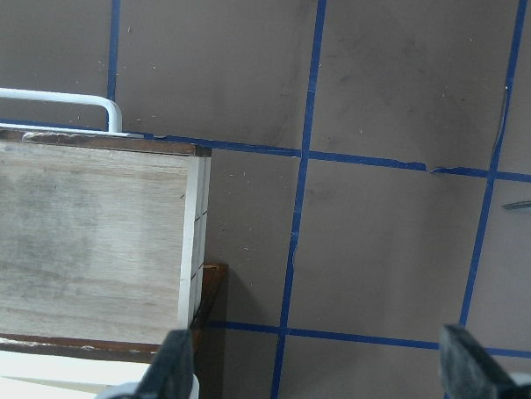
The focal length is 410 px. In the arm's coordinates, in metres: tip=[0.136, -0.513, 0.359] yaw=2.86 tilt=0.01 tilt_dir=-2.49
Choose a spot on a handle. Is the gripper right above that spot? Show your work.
Handle: at (9, 93)
Where the gripper would land: (292, 207)
Offset right in the picture ≈ -0.250 m
Offset up in the picture ≈ 0.129 m
Picture right, in the arm's axes = (cos(yaw), sin(yaw)) = (cos(2.86), sin(2.86)) = (-0.961, 0.278)
Picture up, in the arm's axes = (-sin(yaw), cos(yaw)) = (-0.278, -0.961)
Move = offset right · picture right + offset up · picture up = -0.250 · (-0.961, 0.278) + 0.129 · (-0.278, -0.961) = (0.204, -0.193) m
Goal = tip + move = (0.136, -0.513) + (0.204, -0.193) = (0.340, -0.706) m
Distance to move = √(0.204² + (-0.193)²) = 0.281 m
Lined up (within 0.02 m)? 0.281 ≥ 0.02, so no
